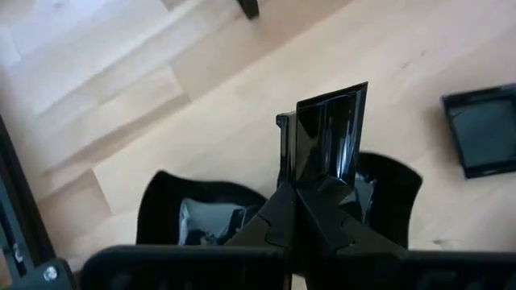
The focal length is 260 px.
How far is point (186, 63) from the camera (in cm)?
24.8
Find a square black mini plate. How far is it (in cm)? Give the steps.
Location: (480, 109)
Edge pixels: (478, 90), (492, 174)
Apparent span = sqrt((492 - 478)^2 + (174 - 90)^2) = 85 px
Actual span ≈ 6.5 cm
Depth = focal length * actual span / apparent span = 260 * 6.5 / 85 = 19.9 cm
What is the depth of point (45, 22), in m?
0.272
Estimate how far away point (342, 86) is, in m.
0.227
